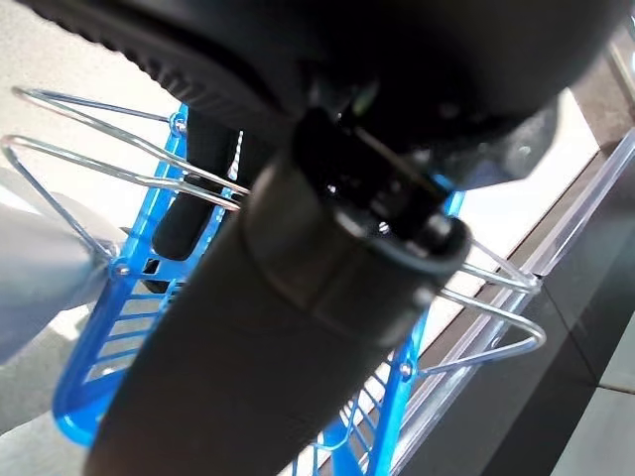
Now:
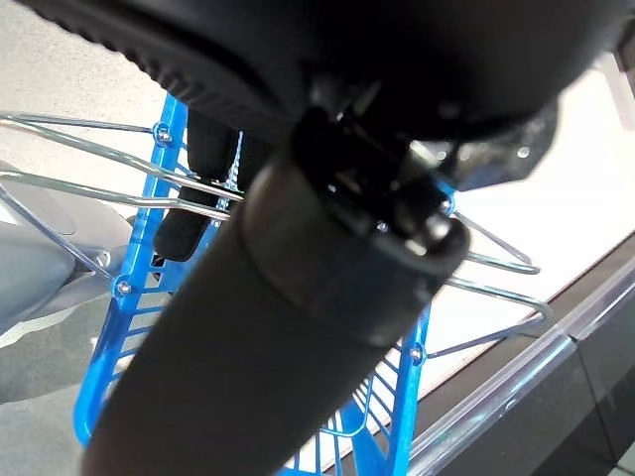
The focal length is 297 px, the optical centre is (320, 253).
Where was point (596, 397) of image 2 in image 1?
[568, 325]
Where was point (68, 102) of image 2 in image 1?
[35, 125]
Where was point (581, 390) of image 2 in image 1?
[554, 320]
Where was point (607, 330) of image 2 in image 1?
[566, 265]
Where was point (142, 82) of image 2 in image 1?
[105, 98]
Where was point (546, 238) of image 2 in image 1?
[500, 196]
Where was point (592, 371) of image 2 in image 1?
[560, 302]
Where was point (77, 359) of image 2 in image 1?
hidden
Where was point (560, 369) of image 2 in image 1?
[531, 304]
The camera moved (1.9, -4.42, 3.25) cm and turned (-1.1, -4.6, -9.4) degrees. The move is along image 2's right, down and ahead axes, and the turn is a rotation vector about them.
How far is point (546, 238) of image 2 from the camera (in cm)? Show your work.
Match in image 1: (500, 196)
Lens distortion: small
Without the rotation = (500, 196) rotated by (1.1, 4.6, 9.4) degrees = (543, 221)
Shift in y = 221 − 238 = -17 px
Pixels from centre = 221 − 253 = -32 px
Depth = (focal length × move down − pixels from centre × move ahead) / shift = (297 × (-4.42) − (-32) × 3.25) / (-17) = (-1312.74 − (-104)) / (-17) = -1208.74 / (-17) = 71.1 cm
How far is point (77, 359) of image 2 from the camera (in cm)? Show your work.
Match in image 1: hidden, so can't triangulate
Estimated depth ≈ 42.1 cm
